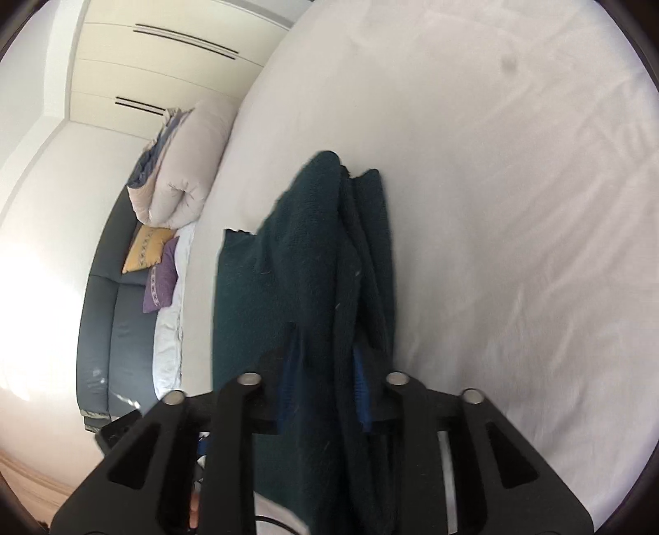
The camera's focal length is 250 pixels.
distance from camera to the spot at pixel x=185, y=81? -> Approximately 57.9 in.
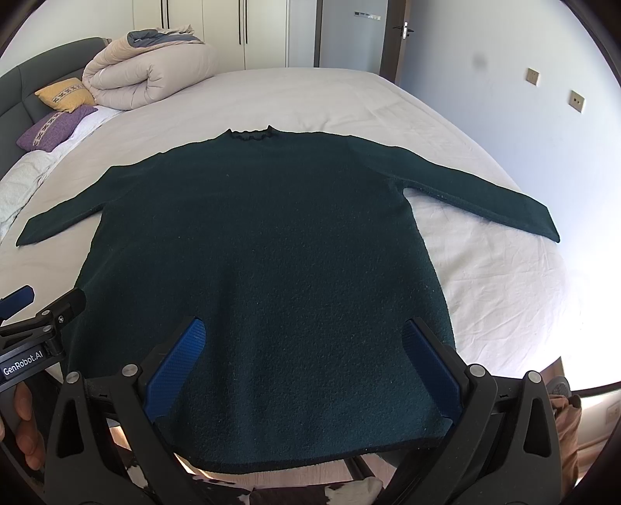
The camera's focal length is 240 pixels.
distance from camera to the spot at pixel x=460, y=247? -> Approximately 10.5 in.
